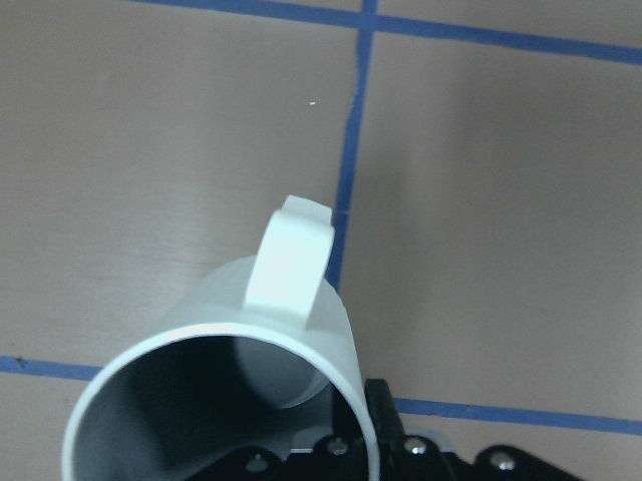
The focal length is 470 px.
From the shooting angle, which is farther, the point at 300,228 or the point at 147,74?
the point at 147,74

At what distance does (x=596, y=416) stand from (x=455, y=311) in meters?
0.121

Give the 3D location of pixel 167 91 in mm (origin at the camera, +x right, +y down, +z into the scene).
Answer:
(-97, -93, 288)

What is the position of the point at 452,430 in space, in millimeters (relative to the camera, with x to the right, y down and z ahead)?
(86, 125, 310)

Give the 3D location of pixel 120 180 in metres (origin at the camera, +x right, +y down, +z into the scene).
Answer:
(-0.127, -0.039, 0.291)

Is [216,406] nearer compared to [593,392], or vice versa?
[216,406]

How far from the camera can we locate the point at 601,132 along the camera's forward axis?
0.968 feet

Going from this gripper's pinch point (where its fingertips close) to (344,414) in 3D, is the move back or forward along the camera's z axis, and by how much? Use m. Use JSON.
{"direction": "back", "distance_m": 0.028}

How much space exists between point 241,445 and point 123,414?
0.187ft

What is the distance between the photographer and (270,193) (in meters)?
0.294

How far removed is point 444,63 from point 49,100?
0.246 m

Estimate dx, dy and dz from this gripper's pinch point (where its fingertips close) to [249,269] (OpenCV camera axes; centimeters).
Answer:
(-4.3, -4.6, 3.3)

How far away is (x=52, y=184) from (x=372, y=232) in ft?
0.667

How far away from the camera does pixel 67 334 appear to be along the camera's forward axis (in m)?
0.299

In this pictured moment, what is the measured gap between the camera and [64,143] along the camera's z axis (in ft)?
0.948

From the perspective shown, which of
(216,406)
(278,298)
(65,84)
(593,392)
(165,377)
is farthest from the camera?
(593,392)

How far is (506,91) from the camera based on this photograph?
0.292 metres

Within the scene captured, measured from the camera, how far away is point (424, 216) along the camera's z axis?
0.297 metres

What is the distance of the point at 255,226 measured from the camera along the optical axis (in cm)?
29.6

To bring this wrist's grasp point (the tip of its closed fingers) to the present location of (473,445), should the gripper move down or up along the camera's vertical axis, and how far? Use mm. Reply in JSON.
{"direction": "down", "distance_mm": 78}

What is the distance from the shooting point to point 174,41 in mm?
285

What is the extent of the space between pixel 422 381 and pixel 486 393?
4.3 centimetres

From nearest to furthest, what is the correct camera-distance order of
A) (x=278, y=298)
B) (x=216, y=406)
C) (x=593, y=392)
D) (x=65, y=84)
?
1. (x=278, y=298)
2. (x=216, y=406)
3. (x=65, y=84)
4. (x=593, y=392)

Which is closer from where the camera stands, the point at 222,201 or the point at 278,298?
the point at 278,298

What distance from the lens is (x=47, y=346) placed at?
0.981ft

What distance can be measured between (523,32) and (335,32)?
117mm

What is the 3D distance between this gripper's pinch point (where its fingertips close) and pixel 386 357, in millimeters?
148
